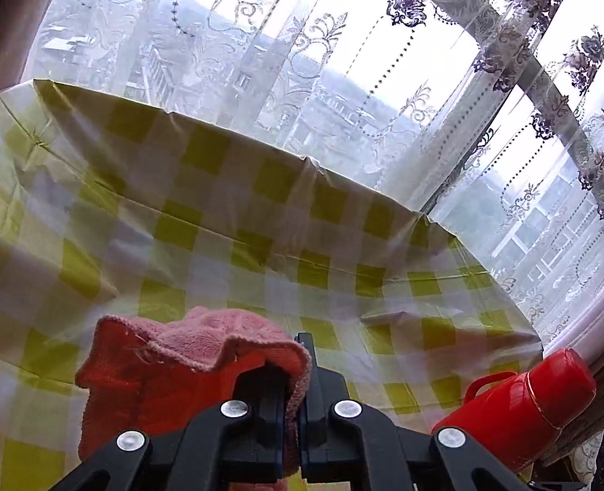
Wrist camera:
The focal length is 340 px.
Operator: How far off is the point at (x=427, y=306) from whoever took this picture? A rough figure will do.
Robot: Roughly 57cm
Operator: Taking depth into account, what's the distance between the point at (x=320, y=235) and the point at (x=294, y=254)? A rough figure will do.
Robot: Roughly 6cm
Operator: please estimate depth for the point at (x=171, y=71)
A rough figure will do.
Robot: Roughly 41cm
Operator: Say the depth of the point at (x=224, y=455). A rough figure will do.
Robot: Roughly 6cm
